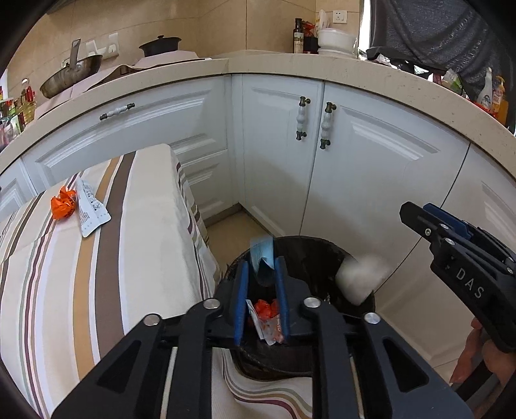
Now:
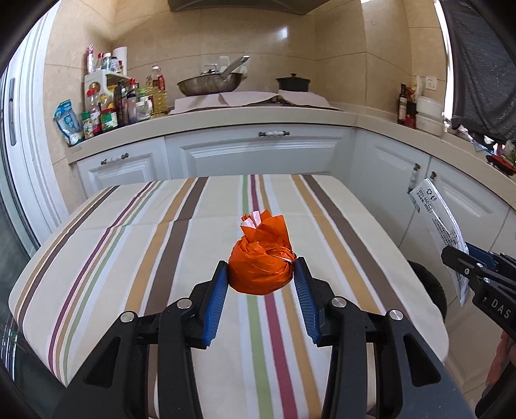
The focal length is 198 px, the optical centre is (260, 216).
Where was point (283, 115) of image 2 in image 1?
[126, 86]
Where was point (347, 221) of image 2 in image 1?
[122, 219]
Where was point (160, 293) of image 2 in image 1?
out of view
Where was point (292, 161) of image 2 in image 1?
[149, 135]
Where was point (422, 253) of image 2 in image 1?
[336, 215]
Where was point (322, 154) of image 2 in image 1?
[186, 116]
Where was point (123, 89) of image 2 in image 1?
out of view
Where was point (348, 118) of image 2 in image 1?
[215, 65]
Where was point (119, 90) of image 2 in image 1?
out of view
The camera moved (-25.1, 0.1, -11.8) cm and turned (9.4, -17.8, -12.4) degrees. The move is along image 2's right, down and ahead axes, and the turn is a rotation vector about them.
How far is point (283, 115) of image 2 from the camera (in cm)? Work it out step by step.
Match in image 1: (126, 86)
Lens distortion: too large to triangulate
Depth by eye ~ 64.4 cm
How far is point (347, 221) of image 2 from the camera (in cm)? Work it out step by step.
Match in image 1: (122, 219)
Lens distortion: too large to triangulate
Depth by eye ~ 33.9 cm
